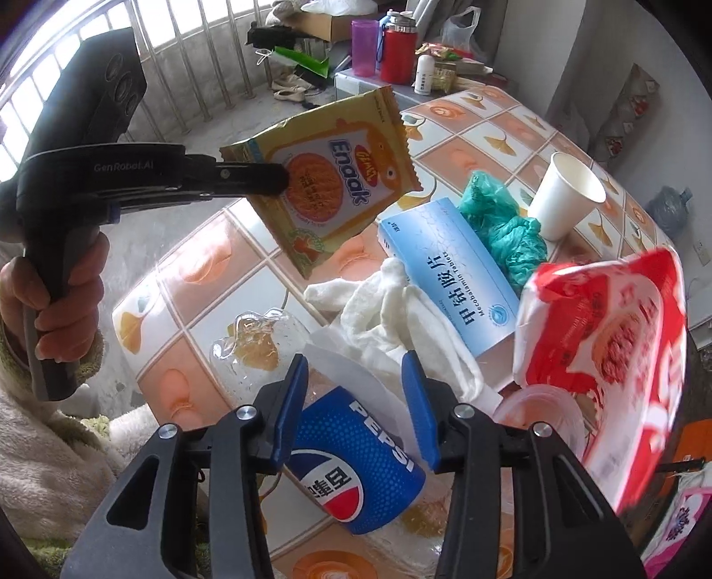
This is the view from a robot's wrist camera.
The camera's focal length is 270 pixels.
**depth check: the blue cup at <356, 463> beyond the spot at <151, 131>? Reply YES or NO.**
NO

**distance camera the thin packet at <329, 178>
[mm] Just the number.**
156

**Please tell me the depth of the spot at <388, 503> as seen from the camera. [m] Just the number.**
0.11

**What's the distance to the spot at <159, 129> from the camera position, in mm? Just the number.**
1045

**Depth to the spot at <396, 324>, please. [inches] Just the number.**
7

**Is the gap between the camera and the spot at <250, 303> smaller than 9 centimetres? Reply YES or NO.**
NO

